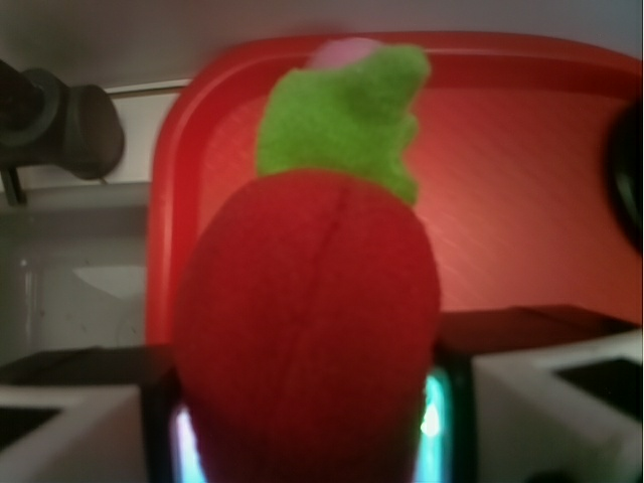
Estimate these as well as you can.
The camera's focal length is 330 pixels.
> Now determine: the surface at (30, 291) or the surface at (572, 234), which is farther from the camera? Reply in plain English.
Farther: the surface at (30, 291)
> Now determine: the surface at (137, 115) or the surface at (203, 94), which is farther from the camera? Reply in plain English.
Farther: the surface at (137, 115)
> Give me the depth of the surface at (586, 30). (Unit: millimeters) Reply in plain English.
Looks like 123 millimeters.
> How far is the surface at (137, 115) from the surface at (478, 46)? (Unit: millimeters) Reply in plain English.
Roughly 159 millimeters.
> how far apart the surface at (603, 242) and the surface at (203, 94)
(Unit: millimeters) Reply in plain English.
It comes to 184 millimeters.
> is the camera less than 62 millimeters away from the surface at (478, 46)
no
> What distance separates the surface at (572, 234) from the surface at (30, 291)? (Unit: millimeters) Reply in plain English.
313 millimeters
